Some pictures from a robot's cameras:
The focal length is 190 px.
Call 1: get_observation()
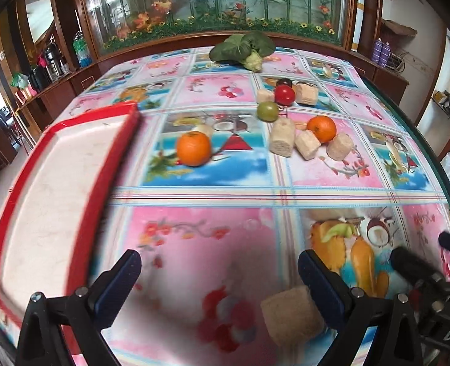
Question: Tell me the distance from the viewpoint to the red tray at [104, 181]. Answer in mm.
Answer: 149

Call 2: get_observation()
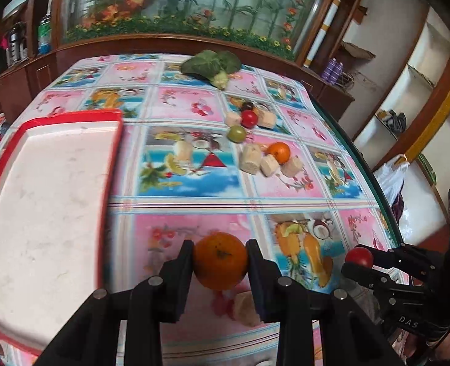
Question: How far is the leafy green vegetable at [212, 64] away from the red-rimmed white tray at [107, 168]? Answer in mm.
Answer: 338

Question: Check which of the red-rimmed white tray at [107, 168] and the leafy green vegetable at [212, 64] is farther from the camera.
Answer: leafy green vegetable

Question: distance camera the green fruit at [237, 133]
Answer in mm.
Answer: 271

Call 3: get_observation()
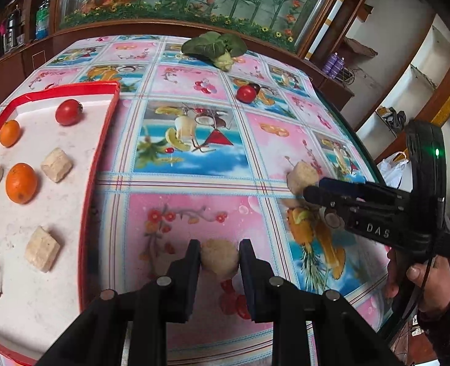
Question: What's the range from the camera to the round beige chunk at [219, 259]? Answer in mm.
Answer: 101

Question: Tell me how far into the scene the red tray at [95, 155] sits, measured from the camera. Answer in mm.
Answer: 121

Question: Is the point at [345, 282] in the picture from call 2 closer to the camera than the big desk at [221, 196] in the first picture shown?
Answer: No.

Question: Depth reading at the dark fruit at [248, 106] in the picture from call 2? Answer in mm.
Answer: 339

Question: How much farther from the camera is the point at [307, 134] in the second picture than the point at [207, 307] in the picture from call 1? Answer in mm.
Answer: 281

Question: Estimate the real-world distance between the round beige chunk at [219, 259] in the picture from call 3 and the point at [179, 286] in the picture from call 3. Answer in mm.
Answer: 36

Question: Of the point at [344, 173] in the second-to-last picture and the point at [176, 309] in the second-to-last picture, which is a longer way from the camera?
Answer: point at [344, 173] in the second-to-last picture

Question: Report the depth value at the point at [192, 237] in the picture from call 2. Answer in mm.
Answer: 178

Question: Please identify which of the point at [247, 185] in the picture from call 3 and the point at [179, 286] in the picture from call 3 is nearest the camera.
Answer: point at [179, 286] in the picture from call 3

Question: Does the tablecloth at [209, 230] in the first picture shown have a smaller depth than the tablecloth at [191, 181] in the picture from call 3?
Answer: Yes.

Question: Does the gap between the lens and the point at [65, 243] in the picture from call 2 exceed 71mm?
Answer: Yes.

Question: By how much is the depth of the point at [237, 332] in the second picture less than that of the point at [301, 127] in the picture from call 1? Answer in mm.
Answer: 92

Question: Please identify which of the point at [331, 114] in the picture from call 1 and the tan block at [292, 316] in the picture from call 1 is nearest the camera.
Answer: tan block at [292, 316] in the picture from call 1

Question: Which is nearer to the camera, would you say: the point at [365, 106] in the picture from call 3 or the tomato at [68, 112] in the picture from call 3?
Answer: tomato at [68, 112] in the picture from call 3

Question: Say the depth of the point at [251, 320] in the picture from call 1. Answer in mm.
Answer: 99

